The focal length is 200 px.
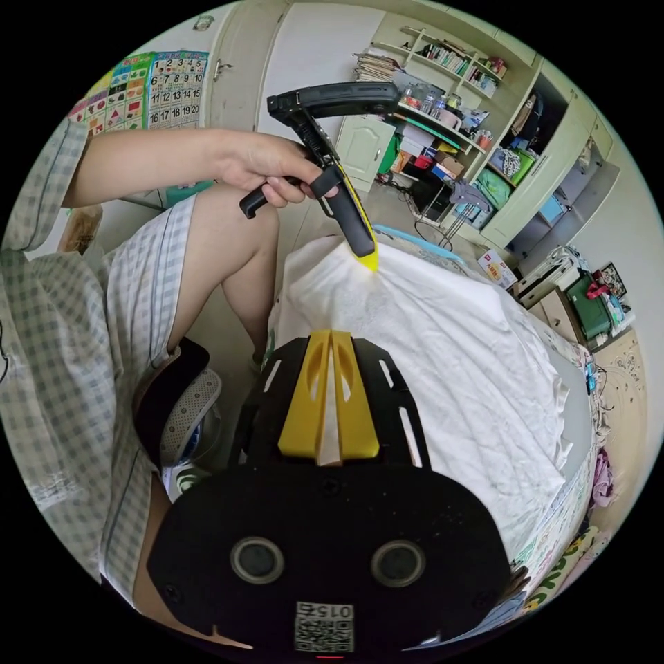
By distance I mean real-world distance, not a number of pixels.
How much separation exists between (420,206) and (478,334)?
230.7cm

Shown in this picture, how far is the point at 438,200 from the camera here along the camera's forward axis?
166.1 centimetres

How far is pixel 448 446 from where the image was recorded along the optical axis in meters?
0.217

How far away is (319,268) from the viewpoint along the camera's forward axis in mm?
303

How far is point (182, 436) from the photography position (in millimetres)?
328

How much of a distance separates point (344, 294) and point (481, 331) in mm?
293

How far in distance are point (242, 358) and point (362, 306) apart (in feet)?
2.539

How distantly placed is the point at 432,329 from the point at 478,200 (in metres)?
1.841

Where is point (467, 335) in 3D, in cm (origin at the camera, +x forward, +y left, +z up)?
(31.0, -25.4, 0.6)

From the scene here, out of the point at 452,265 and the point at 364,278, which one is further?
the point at 452,265

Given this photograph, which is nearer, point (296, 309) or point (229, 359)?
point (296, 309)

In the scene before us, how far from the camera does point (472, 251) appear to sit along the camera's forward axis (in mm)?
1934

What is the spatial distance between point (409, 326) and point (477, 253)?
2675 millimetres

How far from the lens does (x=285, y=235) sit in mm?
1285

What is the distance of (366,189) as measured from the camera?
1864 mm

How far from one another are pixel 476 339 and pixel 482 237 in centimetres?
277.6

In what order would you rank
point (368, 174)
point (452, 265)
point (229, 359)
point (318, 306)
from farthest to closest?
point (368, 174), point (229, 359), point (452, 265), point (318, 306)

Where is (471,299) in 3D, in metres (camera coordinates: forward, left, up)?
(0.342, -0.296, 0.081)

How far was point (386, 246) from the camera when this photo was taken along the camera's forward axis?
32.2cm

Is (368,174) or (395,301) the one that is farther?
(368,174)

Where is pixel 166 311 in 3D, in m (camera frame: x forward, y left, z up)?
(0.255, 0.266, 0.043)

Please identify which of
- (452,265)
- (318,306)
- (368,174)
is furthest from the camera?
(368,174)

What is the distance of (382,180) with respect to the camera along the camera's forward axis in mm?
2144
